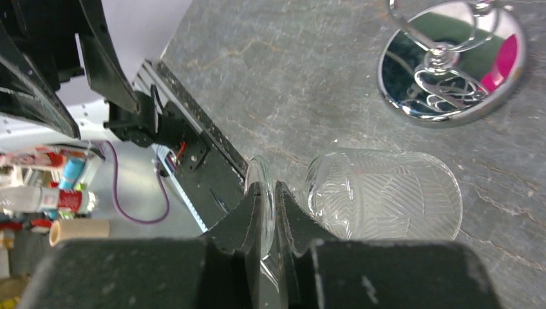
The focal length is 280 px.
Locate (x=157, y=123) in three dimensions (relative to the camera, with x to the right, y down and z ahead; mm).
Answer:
(-210, -59, 510)

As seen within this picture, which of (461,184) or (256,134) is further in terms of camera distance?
(256,134)

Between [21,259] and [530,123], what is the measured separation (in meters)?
4.557

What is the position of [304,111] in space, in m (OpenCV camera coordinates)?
(0.051, -0.067, 0.425)

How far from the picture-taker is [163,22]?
73.3cm

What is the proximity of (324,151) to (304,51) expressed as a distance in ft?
0.562

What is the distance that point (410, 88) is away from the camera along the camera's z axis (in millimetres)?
324

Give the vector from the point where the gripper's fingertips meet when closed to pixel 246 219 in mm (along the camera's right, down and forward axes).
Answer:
(-7, 4, -58)

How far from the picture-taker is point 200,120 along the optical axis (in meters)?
0.573

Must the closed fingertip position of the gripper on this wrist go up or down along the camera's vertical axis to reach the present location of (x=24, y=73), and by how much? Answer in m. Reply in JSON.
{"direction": "up", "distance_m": 0.078}

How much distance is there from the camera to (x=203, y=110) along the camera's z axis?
1.869ft

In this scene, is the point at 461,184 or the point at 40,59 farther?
the point at 461,184

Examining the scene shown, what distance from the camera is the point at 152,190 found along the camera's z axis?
0.622m

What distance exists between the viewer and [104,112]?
18.64 inches

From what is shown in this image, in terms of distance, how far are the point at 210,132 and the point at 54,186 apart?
0.729m

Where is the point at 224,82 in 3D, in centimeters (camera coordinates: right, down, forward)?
(-9.3, -14.5, 54.8)

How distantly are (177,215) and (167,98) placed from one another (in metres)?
0.281

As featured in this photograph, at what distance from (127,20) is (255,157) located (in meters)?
0.519

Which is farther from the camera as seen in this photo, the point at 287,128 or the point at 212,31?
the point at 212,31

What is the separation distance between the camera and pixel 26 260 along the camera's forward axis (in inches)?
125.17

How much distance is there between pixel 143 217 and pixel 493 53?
667 mm

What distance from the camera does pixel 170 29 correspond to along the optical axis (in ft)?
2.478

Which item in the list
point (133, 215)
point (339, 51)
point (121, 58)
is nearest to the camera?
point (339, 51)

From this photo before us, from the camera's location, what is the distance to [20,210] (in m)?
0.665

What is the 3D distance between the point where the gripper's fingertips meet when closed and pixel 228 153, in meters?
0.365

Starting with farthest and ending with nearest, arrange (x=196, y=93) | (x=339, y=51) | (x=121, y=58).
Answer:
1. (x=121, y=58)
2. (x=196, y=93)
3. (x=339, y=51)

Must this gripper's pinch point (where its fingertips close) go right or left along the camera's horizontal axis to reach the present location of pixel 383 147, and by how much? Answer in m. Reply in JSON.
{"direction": "right", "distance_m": 0.141}
